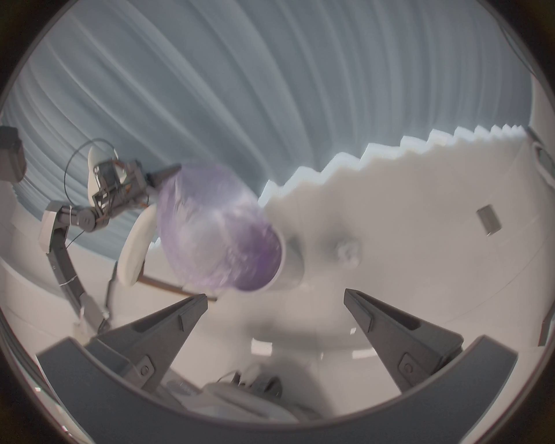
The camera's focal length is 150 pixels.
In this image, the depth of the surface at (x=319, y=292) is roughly 48.8 centimeters.
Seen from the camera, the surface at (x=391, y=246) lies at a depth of 42.9 centimeters.
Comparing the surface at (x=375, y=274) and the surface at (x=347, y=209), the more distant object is the surface at (x=347, y=209).
